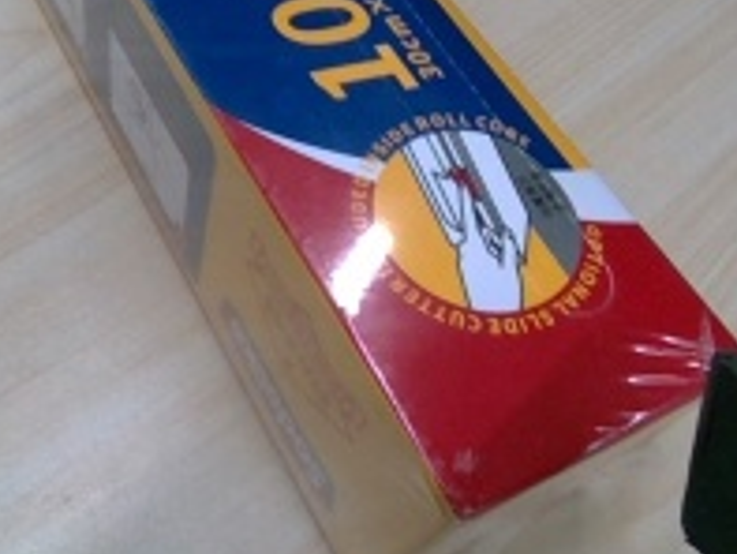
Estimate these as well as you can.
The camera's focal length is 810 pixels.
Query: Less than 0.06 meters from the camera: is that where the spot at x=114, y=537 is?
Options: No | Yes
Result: No
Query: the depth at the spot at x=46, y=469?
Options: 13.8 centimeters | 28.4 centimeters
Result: 13.8 centimeters
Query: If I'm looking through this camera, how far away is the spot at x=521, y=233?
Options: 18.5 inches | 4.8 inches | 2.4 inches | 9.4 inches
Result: 4.8 inches
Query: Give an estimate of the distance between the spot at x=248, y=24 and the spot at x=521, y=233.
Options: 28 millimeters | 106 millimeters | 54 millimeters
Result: 54 millimeters
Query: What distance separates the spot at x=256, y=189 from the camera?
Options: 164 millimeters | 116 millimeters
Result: 116 millimeters
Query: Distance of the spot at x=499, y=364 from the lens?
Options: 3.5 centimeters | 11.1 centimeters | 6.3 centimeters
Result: 11.1 centimeters
